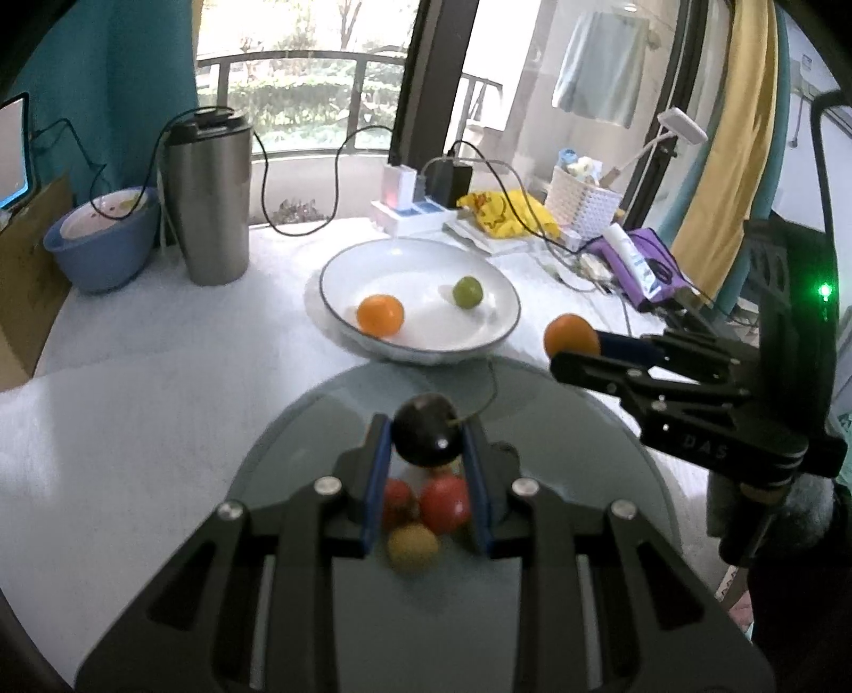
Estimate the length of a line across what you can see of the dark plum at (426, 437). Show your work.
Physical span: about 2.8 cm
Opposite edges: (422, 394), (430, 468)
Span in the image = sqrt((430 - 422)^2 + (468 - 394)^2) = 74 px
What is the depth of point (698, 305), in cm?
36.8
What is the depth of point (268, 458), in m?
0.17
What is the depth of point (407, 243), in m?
0.34
